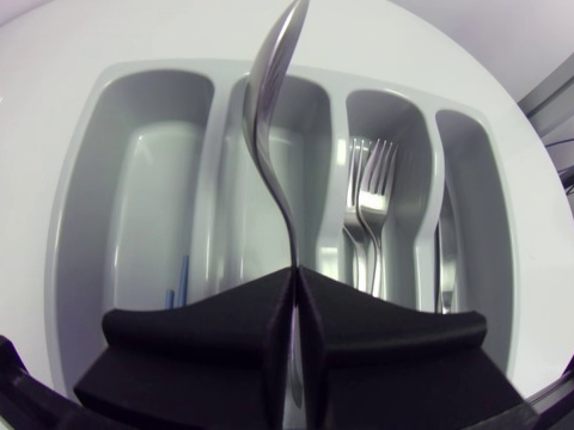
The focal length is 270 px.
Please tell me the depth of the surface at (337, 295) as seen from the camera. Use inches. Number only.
2.6
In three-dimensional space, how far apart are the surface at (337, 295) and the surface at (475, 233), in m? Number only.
0.166
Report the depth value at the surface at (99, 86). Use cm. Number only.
12.4
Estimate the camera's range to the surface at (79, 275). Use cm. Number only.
11.8
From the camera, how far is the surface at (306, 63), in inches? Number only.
8.7
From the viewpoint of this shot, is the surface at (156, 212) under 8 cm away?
no
